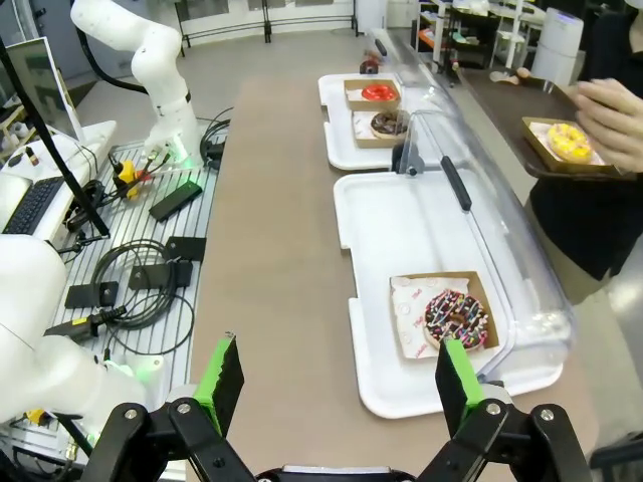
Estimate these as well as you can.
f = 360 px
Please identify which of point (x=598, y=370) and the sprinkled donut @ (x=458, y=316) is nearest the camera. Reply in plain English.
Comparing point (x=598, y=370) and the sprinkled donut @ (x=458, y=316), the smaller distance from the camera belongs to the sprinkled donut @ (x=458, y=316).
I want to know how far point (x=295, y=198) is from the camera. Use centimetres. Reply in plain English.
The distance between the lens and point (x=295, y=198) is 70.7 cm.
What distance is there between the sprinkled donut @ (x=458, y=316) and point (x=151, y=15), in centimetres? Reply in plain English.
Going straight from the sprinkled donut @ (x=458, y=316) to point (x=151, y=15) covers 451.3 cm.
Where along the depth axis is point (x=552, y=155), counting from the camera, in centimetres? Reply in plain English.
Seen from the camera, point (x=552, y=155) lies at a depth of 46.8 cm.
depth from camera for point (x=421, y=48)
Use centimetres. Reply in plain English.
The picture puts point (x=421, y=48) at a depth of 335.2 cm.
Straight-line distance, point (x=295, y=198) to point (x=421, y=48), in centimetres? Reply in plain English.
Point (x=295, y=198) and point (x=421, y=48) sit about 350.9 cm from each other.
